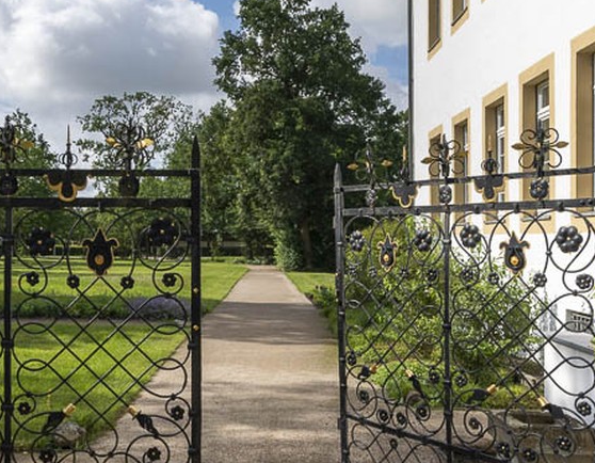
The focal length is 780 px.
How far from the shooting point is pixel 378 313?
5312 millimetres

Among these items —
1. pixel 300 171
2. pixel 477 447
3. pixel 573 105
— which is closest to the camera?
pixel 477 447

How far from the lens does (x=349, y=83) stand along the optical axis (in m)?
37.1

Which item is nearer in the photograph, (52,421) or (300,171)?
(52,421)

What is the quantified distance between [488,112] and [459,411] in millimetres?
5325

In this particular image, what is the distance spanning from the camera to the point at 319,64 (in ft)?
119

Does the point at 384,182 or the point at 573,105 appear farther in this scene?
the point at 573,105

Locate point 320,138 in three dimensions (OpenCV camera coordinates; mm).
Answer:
(1013, -4302, 36013)

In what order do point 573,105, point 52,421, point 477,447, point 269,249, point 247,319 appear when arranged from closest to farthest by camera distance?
point 52,421 < point 477,447 < point 573,105 < point 247,319 < point 269,249

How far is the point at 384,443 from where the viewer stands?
21.4 ft

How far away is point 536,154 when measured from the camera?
158 inches

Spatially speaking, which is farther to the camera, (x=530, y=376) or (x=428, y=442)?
(x=530, y=376)

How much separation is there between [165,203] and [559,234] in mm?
1854

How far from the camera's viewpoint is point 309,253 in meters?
38.1

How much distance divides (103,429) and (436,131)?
389 inches

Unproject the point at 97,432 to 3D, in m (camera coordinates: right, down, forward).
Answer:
(-1.67, 1.68, 6.41)

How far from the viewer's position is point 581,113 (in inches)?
330

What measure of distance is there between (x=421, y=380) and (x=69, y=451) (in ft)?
12.5

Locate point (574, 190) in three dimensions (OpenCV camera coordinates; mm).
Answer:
(2843, -431, 8416)

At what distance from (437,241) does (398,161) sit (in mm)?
29697

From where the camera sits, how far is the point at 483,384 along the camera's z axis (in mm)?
8096

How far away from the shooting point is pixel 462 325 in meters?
8.35

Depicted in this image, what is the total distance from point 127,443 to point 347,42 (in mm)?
32880
